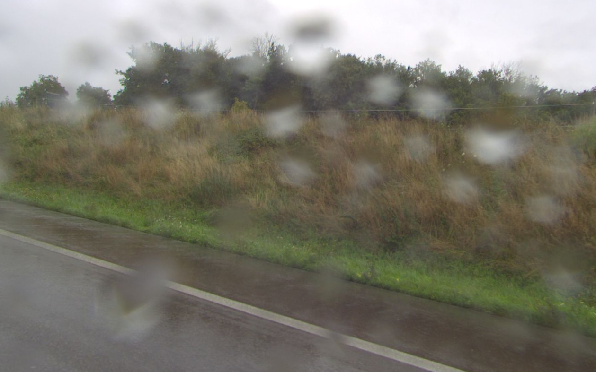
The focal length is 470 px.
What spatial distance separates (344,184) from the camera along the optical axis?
1490cm

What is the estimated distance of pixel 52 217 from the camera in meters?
14.9

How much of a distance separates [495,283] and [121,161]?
17.0 metres

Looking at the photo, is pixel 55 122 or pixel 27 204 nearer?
pixel 27 204

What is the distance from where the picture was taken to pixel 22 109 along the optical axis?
114 feet

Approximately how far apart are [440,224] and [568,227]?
3087 mm

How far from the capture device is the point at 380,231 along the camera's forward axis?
41.1 ft

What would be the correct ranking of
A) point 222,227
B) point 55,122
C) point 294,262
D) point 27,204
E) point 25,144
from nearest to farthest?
1. point 294,262
2. point 222,227
3. point 27,204
4. point 25,144
5. point 55,122

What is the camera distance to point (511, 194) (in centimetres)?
1291

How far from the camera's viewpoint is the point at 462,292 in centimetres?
803

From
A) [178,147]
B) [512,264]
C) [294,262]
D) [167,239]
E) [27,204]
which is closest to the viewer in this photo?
[294,262]

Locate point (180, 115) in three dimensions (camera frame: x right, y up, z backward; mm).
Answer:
(-6038, 3495, -24316)

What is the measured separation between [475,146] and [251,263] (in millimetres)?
9055

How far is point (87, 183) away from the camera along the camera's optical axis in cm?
2001

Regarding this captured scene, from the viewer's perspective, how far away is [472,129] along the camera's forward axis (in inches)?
656

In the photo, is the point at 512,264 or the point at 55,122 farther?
the point at 55,122

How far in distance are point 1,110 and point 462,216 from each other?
3551 cm

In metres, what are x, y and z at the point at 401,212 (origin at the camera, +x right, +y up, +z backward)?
(2.91, -0.71, -12.97)

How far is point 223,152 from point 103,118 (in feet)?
40.5

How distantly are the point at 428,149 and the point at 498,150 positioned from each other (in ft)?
7.09

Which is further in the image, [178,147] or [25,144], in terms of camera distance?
[25,144]

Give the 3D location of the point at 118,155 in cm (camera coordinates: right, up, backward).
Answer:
(-793, 128, -2107)

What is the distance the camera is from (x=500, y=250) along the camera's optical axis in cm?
1048
